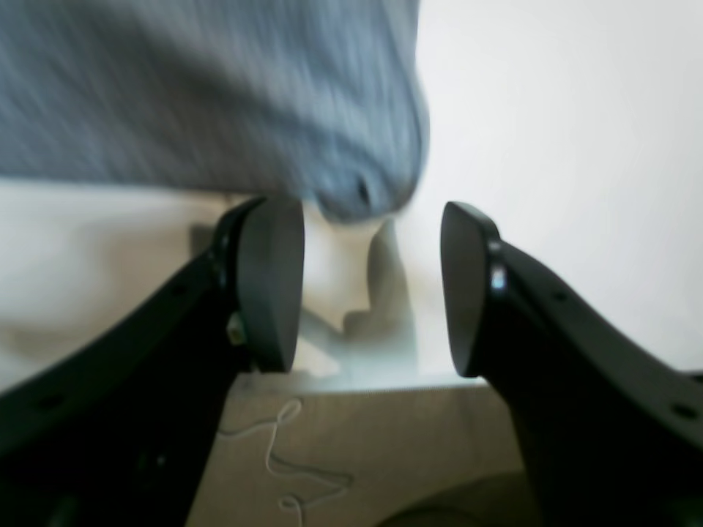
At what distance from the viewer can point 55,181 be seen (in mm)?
133

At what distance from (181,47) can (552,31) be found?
0.137 m

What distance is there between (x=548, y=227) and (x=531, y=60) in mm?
72

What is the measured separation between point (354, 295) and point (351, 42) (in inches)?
3.75

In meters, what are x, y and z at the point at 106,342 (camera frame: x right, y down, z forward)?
(-0.040, 0.013, 0.067)

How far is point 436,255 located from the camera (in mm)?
173

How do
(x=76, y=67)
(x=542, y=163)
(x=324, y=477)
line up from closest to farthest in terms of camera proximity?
(x=76, y=67)
(x=542, y=163)
(x=324, y=477)

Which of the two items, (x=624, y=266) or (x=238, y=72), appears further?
(x=624, y=266)

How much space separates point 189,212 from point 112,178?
0.026 meters

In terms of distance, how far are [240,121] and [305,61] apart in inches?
1.17

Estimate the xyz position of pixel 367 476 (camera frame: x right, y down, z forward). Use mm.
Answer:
(47, 577, 1084)

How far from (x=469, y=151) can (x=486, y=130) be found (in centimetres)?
1.1

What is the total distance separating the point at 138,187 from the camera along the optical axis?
0.456 feet

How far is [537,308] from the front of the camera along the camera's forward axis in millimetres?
74

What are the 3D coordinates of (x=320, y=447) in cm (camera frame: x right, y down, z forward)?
(-7.8, 47.2, 102.9)

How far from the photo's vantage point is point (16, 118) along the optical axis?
125mm

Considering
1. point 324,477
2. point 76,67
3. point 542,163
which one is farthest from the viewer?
point 324,477

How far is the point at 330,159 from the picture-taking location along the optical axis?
14.8cm

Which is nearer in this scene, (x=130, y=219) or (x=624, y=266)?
(x=130, y=219)

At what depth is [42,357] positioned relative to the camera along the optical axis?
0.150 metres

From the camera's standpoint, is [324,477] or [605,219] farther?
[324,477]

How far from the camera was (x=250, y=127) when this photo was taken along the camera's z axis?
0.458 feet

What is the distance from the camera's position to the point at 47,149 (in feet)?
0.425
